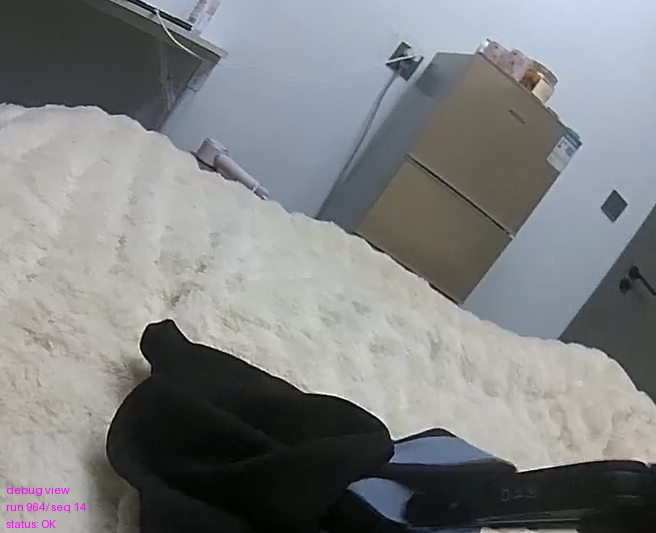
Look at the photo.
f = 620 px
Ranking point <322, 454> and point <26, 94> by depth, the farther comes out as point <26, 94>.
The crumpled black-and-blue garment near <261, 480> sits 277 millimetres from the camera.
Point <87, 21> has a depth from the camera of 1553 millimetres.
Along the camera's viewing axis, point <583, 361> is 1111 millimetres out.
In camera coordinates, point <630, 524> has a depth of 225 millimetres.
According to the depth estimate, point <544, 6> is 1813 millimetres from the camera.
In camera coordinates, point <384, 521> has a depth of 296 millimetres.
